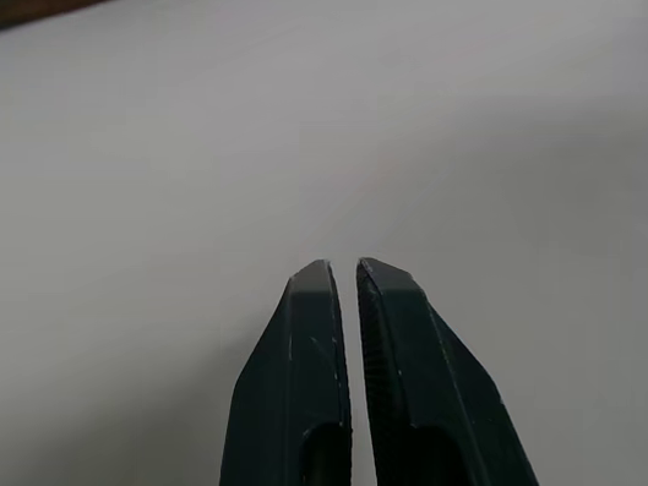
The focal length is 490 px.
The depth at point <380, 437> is 2.9 in.
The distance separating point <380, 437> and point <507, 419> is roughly 0.7 in.
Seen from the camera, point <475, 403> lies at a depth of 2.5 in.
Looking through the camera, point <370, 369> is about 3.1 in away.
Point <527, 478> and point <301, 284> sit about 1.7 in from each other.
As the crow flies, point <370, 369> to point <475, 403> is 0.8 in.
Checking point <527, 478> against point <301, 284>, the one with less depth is point <527, 478>.
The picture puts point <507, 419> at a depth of 2.5 in.
